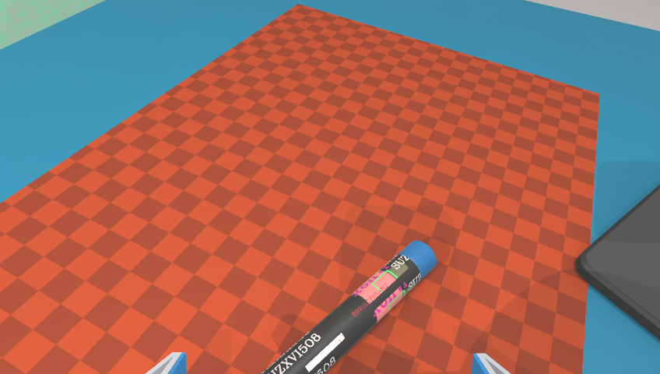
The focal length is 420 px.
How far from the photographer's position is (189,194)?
218 mm

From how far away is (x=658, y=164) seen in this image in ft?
0.881

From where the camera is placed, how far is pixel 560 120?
294 mm

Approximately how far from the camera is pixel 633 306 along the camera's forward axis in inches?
7.27

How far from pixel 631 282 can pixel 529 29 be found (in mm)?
284

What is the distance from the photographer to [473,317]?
0.182 m

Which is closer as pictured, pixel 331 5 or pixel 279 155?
pixel 279 155

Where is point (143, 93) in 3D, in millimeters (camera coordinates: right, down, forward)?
(-122, -61, 276)

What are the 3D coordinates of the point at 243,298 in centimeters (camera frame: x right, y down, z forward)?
(-3.7, 4.7, 18.0)

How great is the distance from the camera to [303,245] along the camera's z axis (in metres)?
0.201

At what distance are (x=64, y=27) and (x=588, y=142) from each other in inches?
15.44

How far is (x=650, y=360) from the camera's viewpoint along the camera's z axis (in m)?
0.176

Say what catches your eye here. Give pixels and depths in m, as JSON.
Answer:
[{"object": "marker", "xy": [356, 313], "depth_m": 0.162}]

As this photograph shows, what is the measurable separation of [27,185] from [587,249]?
0.280 metres

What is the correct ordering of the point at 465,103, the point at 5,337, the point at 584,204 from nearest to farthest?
the point at 5,337, the point at 584,204, the point at 465,103

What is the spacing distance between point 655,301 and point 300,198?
0.170 meters

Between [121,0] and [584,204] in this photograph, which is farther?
[121,0]

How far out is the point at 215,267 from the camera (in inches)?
7.43
